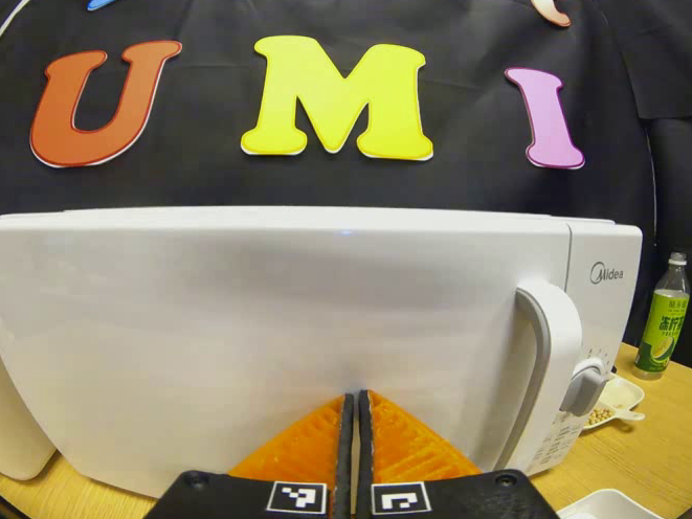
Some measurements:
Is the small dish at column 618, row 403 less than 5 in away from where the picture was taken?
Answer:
no
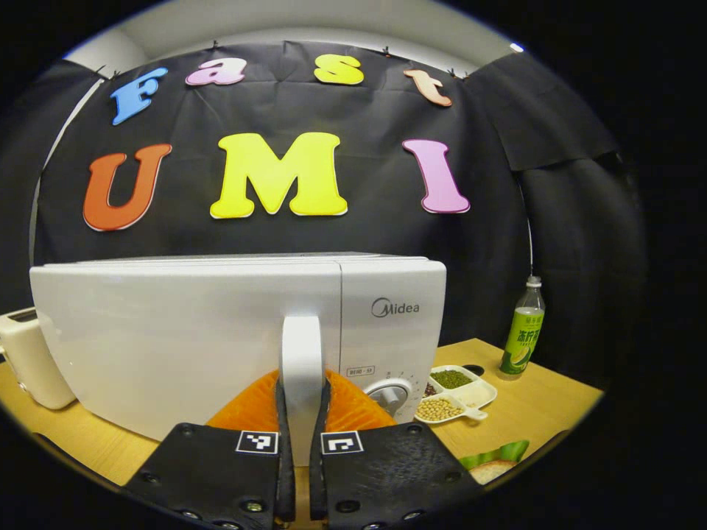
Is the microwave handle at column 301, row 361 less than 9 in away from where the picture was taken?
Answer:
yes
